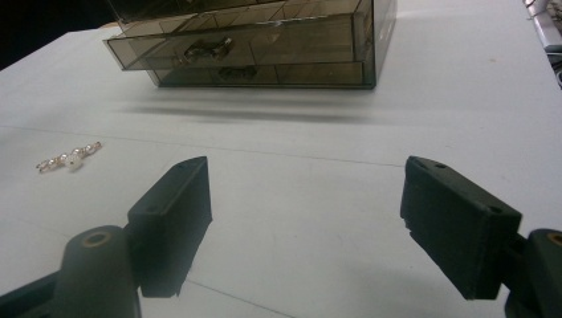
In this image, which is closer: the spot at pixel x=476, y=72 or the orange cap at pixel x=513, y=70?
Not in frame.
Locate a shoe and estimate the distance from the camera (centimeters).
No shoe in this image.
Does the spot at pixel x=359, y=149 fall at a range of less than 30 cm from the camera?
Yes.
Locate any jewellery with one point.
x=68, y=159
